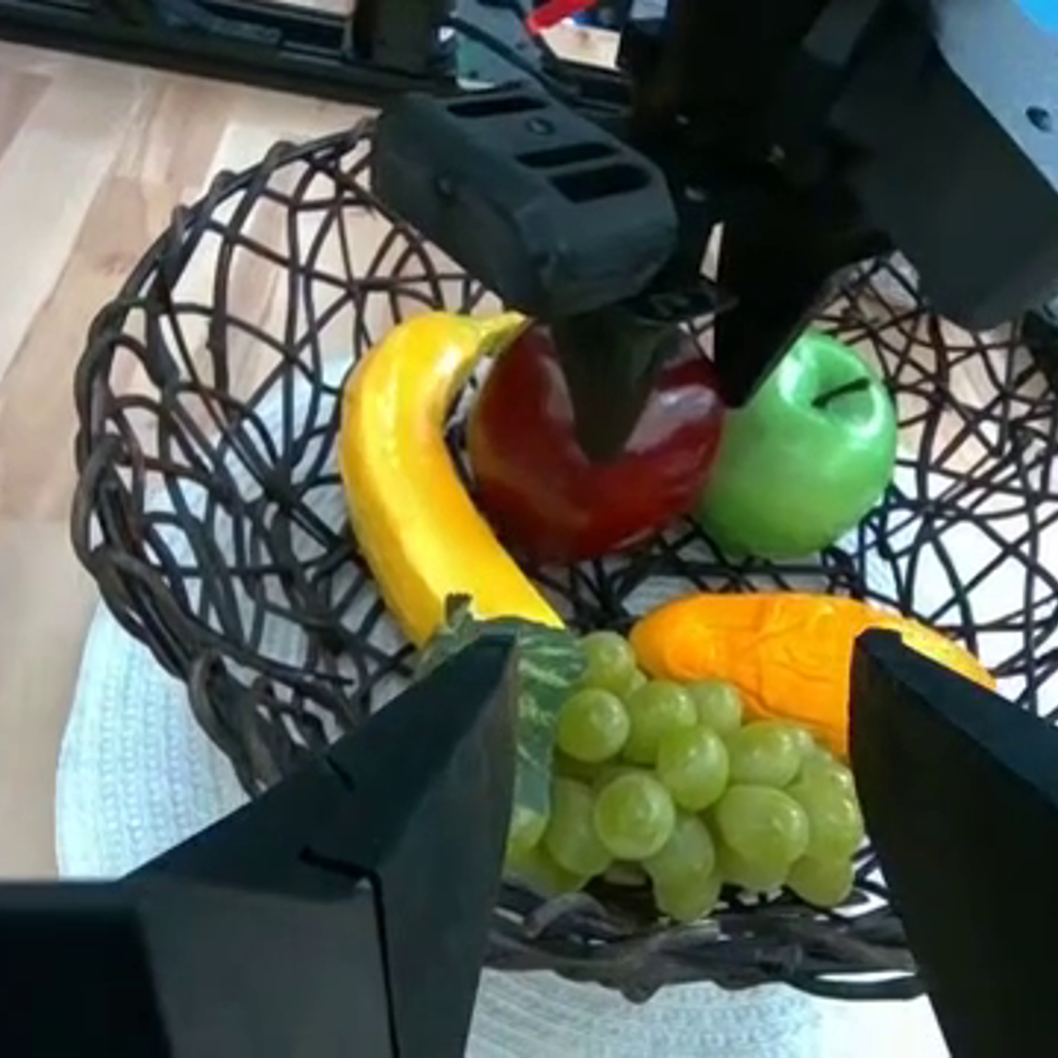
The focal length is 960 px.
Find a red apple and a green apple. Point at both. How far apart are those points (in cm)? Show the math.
Red apple: at (571, 509), depth: about 28.1 cm
Green apple: at (806, 451), depth: about 31.0 cm
Difference in the image plane: about 7.7 cm
Depth difference = 31.0 - 28.1 = 2.9 cm
Total distance = sqrt(difference in the image plane^2 + depth difference^2) = sqrt(7.7^2 + 2.9^2) = 8.2 cm
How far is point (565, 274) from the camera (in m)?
0.17
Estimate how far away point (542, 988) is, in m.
0.25
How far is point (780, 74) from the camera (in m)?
0.19
